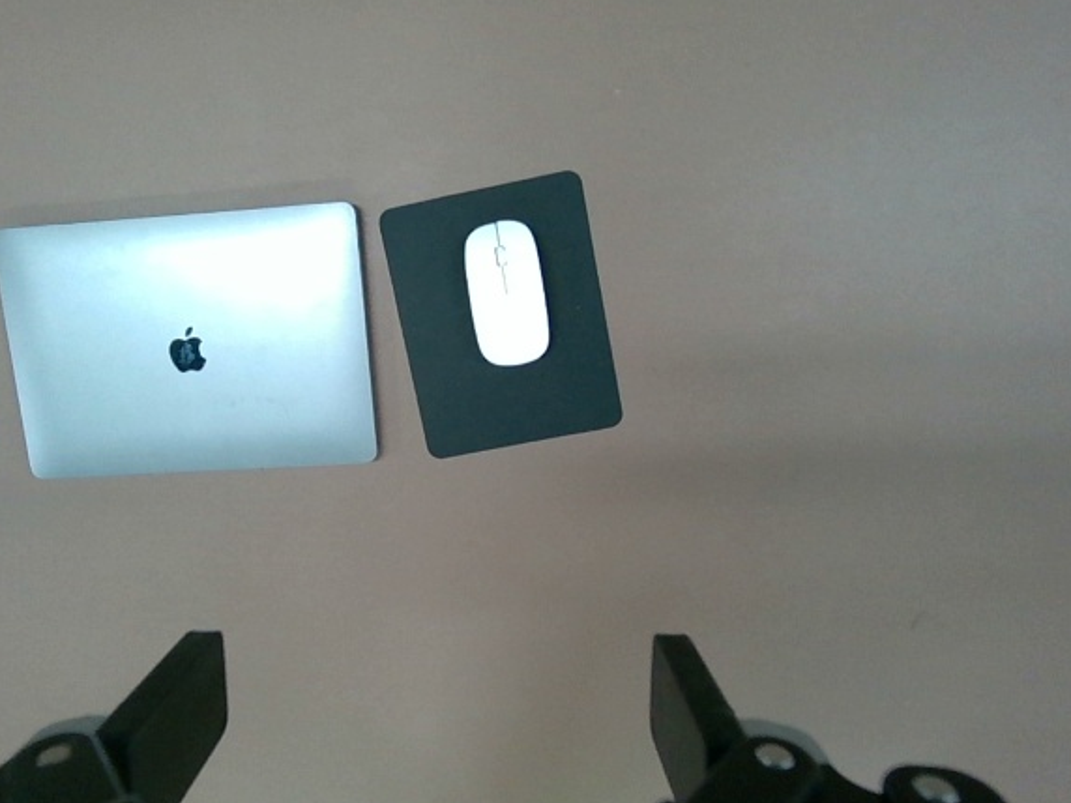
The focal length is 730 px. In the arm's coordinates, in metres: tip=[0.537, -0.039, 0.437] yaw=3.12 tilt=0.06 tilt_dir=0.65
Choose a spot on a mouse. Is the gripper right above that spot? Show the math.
Mouse: at (508, 292)
Going straight down, the gripper lands at: (496, 406)
Error right in the image: about 0.012 m
Error up in the image: about 0.092 m
Image right, in the arm's axes = (cos(yaw), sin(yaw)) = (cos(3.12), sin(3.12)) = (-1.000, 0.022)
Image up, in the arm's axes = (-sin(yaw), cos(yaw)) = (-0.022, -1.000)
Move = error right * image right + error up * image up = 0.012 * (-1.000, 0.022) + 0.092 * (-0.022, -1.000) = (-0.014, -0.092) m
New position = tip + move = (0.537, -0.039) + (-0.014, -0.092) = (0.523, -0.131) m
Distance to move = sqrt((-0.014)^2 + (-0.092)^2) = 0.093 m
Lined up (within 0.02 m)? 0.093 >= 0.02, so no
